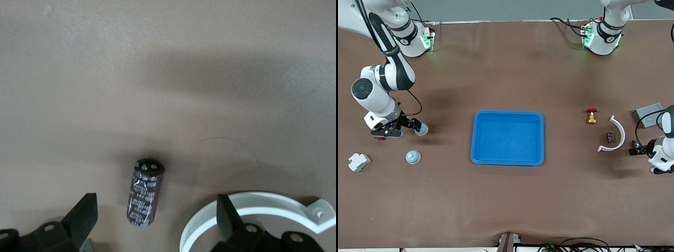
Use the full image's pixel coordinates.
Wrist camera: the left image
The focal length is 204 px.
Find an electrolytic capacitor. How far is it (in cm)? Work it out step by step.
Location: (145, 191)
Edge pixels: (137, 225), (151, 159)
Span in pixels = sqrt((151 - 137)**2 + (225 - 159)**2) = 67 px
True span ~ 6.7 cm
Depth = focal length * true span / span in pixels = 204 * 6.7 / 67 = 20.4 cm
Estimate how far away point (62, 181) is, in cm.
22.3
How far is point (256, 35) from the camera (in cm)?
16.5
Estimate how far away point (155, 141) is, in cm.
20.2
